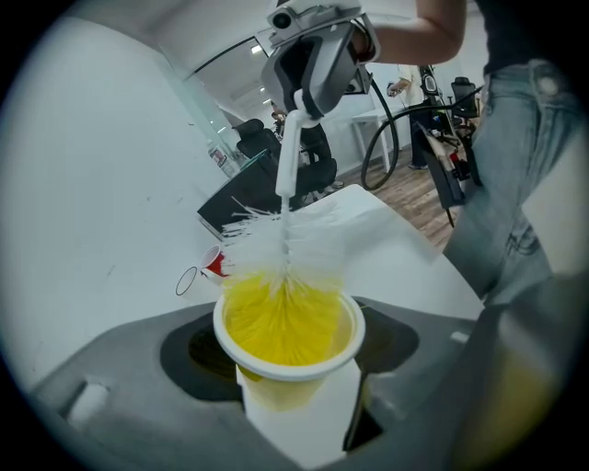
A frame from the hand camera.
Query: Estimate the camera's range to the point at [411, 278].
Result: The point at [411, 278] sits about 0.162m away.
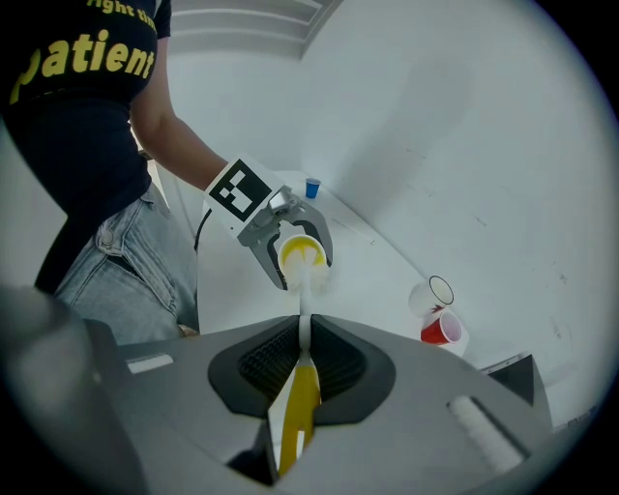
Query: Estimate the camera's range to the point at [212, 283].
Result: The point at [212, 283] sits about 0.291m away.
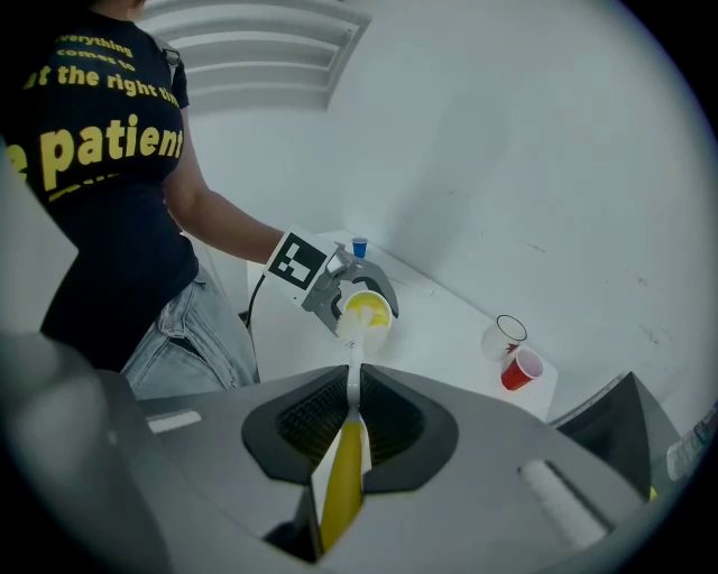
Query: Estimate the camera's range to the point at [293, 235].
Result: The point at [293, 235] sits about 0.183m away.
